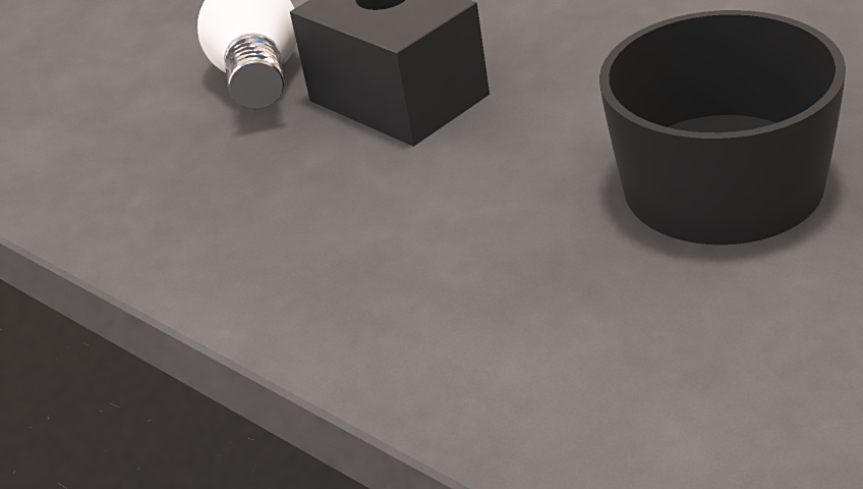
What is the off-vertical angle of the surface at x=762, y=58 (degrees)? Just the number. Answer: 6
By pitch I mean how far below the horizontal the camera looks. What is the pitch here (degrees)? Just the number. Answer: 37
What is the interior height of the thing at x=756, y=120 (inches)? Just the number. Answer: 1.8
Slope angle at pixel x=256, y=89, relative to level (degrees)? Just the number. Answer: 90
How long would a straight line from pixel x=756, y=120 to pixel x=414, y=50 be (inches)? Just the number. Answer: 5.7
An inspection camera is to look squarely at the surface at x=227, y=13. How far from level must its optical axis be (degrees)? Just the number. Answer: 56
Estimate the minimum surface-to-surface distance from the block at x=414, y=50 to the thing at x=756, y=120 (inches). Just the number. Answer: 3.2
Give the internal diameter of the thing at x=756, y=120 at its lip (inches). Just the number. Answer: 3.3
